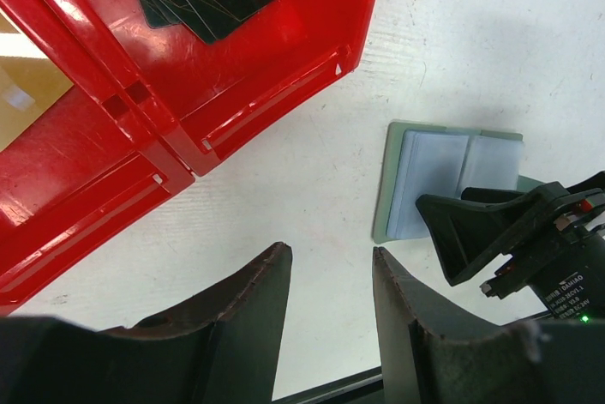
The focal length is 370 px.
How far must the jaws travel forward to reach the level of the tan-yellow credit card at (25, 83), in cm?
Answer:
7.5 centimetres
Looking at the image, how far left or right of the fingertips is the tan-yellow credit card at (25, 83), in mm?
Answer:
148 millimetres to the left
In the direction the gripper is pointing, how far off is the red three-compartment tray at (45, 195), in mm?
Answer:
49 millimetres
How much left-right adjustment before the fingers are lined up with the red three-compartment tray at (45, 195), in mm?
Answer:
157 millimetres to the left
